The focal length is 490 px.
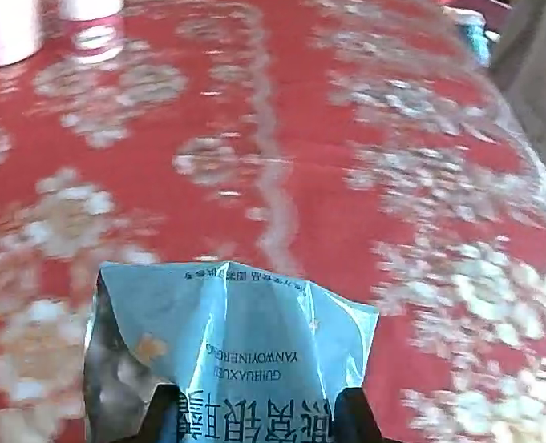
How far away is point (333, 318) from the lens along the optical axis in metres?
0.134

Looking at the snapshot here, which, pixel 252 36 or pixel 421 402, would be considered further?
pixel 252 36

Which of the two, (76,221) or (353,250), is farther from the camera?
(353,250)

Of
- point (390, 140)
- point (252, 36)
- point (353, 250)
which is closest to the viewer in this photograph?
point (353, 250)

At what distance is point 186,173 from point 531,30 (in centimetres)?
101.1

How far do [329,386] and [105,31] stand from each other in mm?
368

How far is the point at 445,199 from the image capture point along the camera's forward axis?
0.359m

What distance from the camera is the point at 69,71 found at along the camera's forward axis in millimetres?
388

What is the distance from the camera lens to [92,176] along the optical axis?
0.312 metres

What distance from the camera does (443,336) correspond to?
0.278m

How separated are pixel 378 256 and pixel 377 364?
7.6 cm

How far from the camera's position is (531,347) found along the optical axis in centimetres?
28.4

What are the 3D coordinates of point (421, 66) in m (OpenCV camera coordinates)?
(0.159, -0.170, 0.500)

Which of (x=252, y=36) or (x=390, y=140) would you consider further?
(x=252, y=36)

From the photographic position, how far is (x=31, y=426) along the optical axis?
0.176 metres

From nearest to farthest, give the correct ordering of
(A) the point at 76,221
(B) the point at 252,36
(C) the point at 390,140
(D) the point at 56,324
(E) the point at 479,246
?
(D) the point at 56,324
(A) the point at 76,221
(E) the point at 479,246
(C) the point at 390,140
(B) the point at 252,36

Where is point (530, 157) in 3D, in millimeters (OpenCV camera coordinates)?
(249, -69, 434)

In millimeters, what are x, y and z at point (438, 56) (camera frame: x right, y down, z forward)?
(190, -195, 531)

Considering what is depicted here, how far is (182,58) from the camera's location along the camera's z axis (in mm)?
423

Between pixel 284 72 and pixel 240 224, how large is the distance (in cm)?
19.0

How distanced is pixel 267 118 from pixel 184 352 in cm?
29.1

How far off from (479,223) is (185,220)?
21.5cm

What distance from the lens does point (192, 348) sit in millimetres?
116
